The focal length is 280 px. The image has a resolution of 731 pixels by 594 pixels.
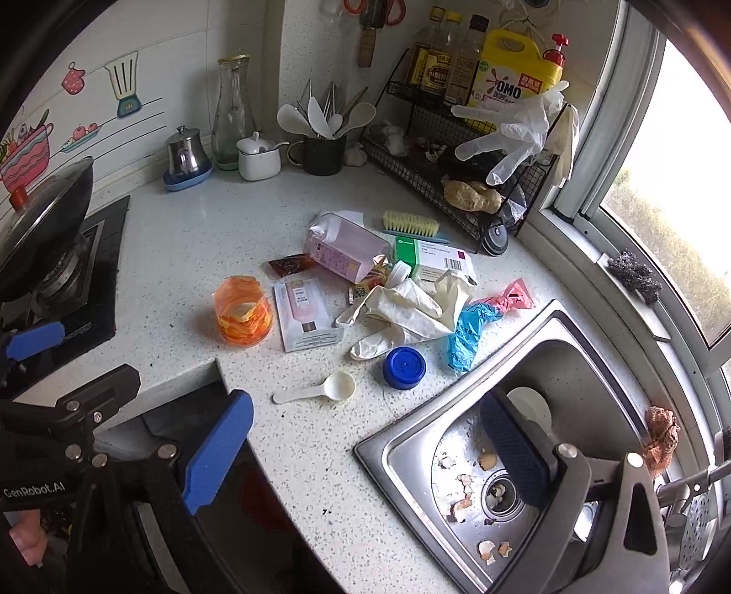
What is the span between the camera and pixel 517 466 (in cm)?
7.4

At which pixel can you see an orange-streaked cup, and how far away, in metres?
(242, 311), 0.250 metres

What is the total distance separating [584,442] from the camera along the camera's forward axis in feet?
1.231

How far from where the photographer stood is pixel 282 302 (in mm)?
328

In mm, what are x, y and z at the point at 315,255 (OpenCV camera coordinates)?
(-66, -70, 343)

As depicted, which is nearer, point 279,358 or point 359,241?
point 279,358

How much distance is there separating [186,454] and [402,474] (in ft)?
0.733

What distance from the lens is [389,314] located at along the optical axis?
0.310m

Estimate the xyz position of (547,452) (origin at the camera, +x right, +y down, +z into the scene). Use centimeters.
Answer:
(5.5, 4.3, 6.5)

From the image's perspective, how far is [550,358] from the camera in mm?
401

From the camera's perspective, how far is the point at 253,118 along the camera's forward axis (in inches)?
18.43

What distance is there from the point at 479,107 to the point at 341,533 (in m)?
0.559

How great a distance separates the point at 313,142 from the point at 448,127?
0.303 meters

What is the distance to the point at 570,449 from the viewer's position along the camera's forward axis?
63mm

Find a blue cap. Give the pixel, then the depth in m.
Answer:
(404, 367), 0.284 m

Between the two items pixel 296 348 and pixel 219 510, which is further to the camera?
pixel 219 510

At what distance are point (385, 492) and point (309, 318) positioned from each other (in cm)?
20.7

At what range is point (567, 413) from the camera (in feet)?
1.328
